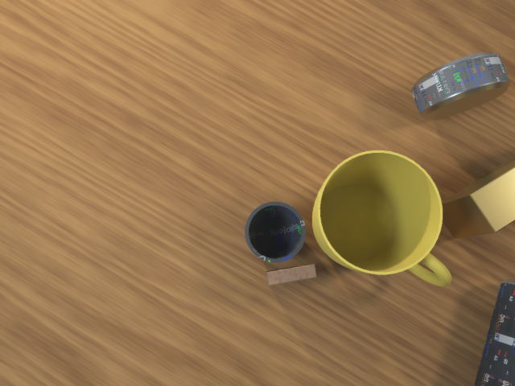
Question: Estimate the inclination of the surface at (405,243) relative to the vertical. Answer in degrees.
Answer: 5 degrees

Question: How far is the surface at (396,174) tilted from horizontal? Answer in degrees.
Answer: 87 degrees

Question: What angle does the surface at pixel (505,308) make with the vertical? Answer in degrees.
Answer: 19 degrees

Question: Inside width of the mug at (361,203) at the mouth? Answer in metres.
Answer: 0.095 meters

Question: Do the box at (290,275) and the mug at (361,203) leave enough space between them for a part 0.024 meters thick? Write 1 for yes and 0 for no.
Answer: 0

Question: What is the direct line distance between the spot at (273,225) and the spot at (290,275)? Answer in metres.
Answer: 0.078 meters

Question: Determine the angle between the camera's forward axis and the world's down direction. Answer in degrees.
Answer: 8 degrees

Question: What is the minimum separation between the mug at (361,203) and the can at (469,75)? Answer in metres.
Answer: 0.073 meters

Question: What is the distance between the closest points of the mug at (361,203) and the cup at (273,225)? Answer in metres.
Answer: 0.007 meters

